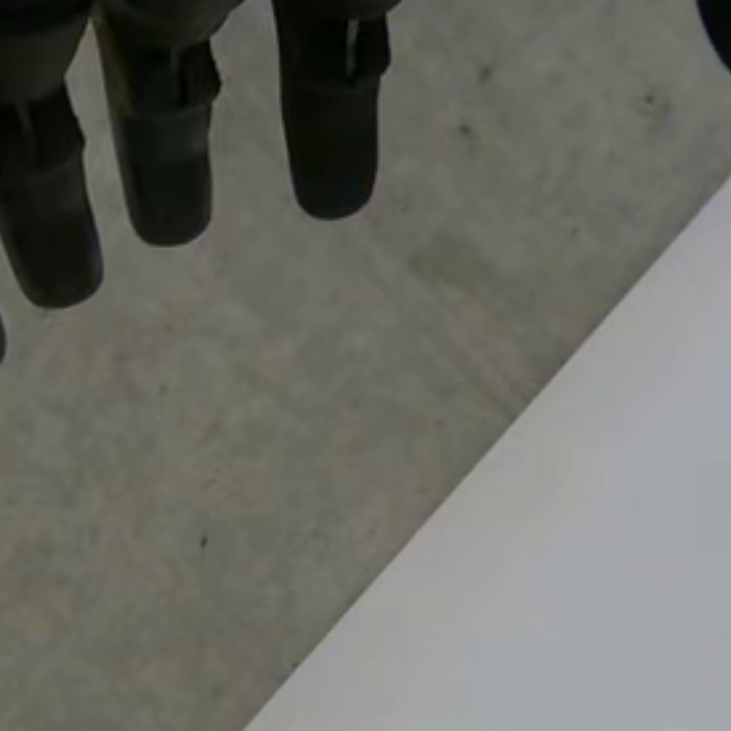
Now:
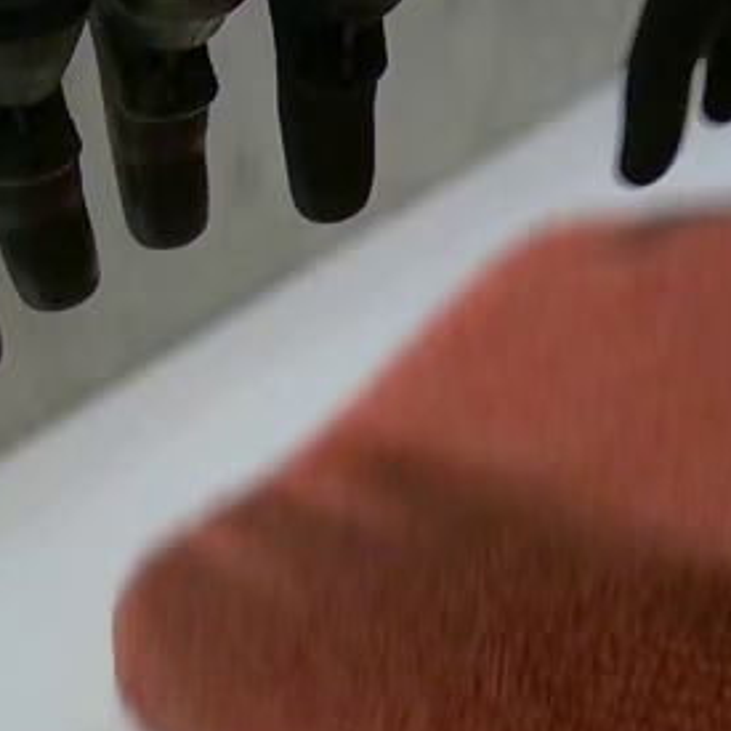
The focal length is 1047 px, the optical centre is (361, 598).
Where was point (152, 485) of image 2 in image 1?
[688, 338]
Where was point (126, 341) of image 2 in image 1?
[583, 239]
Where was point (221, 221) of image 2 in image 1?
[640, 99]
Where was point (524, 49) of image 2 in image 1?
out of view
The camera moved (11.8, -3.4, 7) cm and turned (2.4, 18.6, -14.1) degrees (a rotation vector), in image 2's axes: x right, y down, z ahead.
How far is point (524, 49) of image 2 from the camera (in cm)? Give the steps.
Match in image 1: out of view, so can't triangulate
Depth by eye ≈ 76.5 cm
